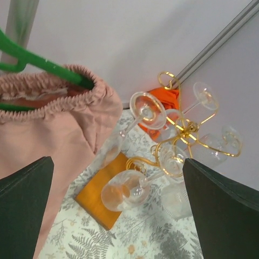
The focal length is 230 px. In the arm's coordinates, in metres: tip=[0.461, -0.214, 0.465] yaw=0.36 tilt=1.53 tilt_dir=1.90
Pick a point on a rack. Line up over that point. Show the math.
Rack: pixel (183, 135)
Going straight down, the gripper lands at: (6, 258)
Error right in the image ≈ 0.210 m
Error up in the image ≈ 0.178 m
Image right, in the arm's axes = (cos(yaw), sin(yaw)) = (cos(0.36), sin(0.36)) = (0.936, 0.352)
Image up, in the arm's axes = (-sin(yaw), cos(yaw)) = (-0.352, 0.936)
Move = error right × image right + error up × image up = 0.210 × (0.936, 0.352) + 0.178 × (-0.352, 0.936) = (0.134, 0.241) m
Target = tip + move = (0.461, -0.214) + (0.134, 0.241) = (0.595, 0.027) m
Length of the move = √(0.134² + 0.241²) = 0.276 m
Lined up before the move (within 0.02 m)? 0.276 ≥ 0.02, so no
